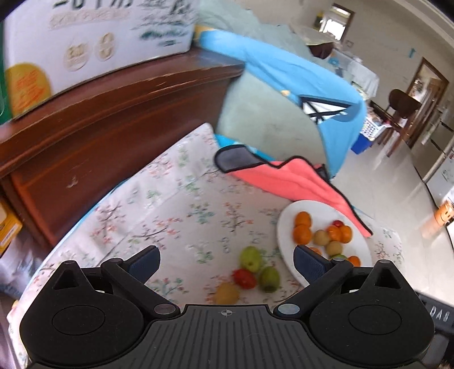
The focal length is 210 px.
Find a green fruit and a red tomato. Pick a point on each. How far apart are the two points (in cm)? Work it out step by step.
Green fruit: pixel (270, 278), depth ≈ 24.8 cm
Red tomato: pixel (243, 277), depth ≈ 24.8 cm
Gap in the image plane ≈ 3.4 cm
Depth gap = 24.8 − 24.8 = 0.0 cm
Straight-line distance = √(gap in the image plane² + depth gap²) = √(3.4² + 0.0²) = 3.4 cm
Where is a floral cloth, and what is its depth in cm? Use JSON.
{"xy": [201, 215], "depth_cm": 31.5}
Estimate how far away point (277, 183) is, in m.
0.394
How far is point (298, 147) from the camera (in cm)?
46.1
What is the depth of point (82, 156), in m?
0.191
